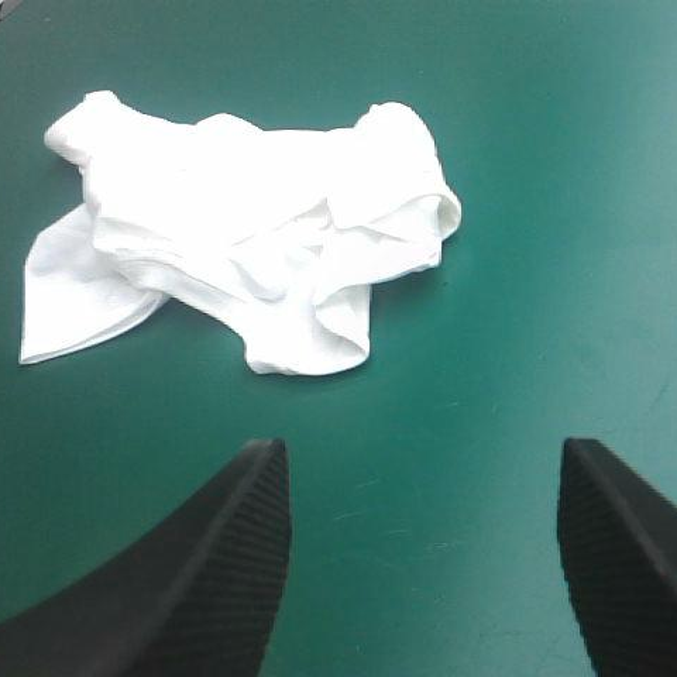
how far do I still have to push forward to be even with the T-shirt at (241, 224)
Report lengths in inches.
Roughly 15.1 in.
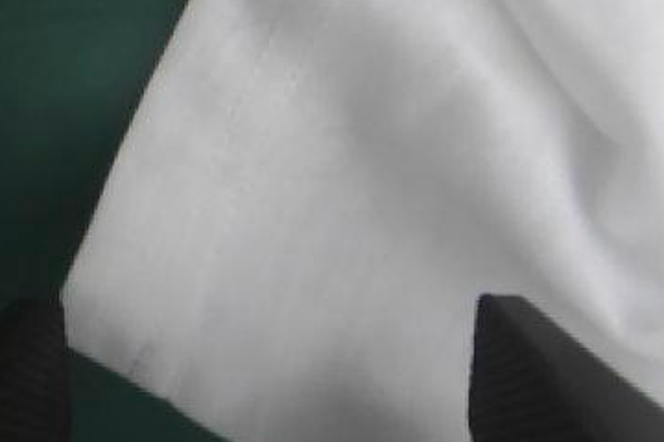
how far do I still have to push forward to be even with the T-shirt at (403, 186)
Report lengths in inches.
Roughly 1.1 in.
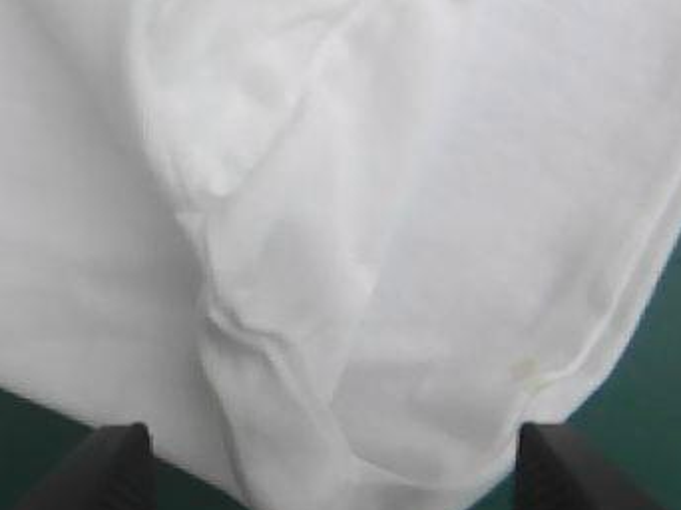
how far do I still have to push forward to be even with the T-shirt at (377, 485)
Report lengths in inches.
Roughly 1.3 in.
